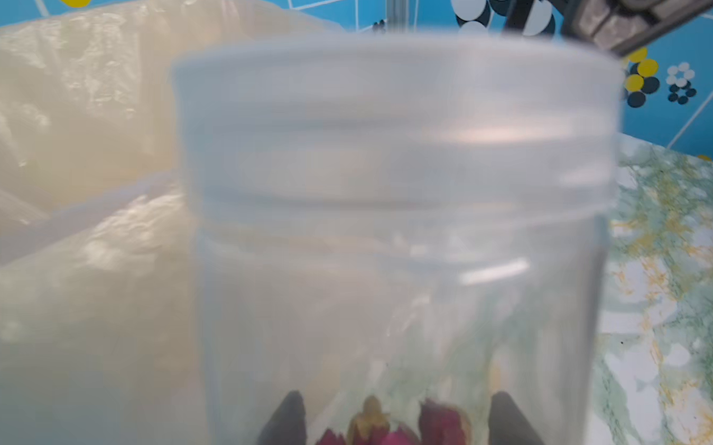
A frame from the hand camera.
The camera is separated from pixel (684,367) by 31.9 cm.
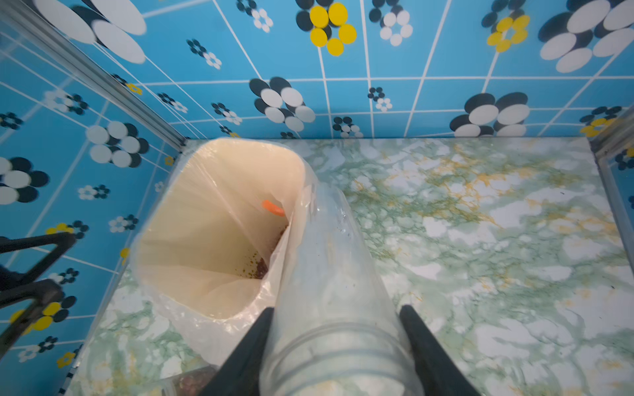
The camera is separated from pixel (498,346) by 37.3 cm.
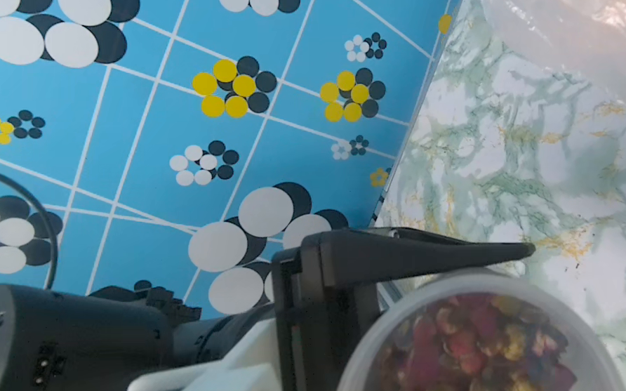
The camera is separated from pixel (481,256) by 17.0 cm.
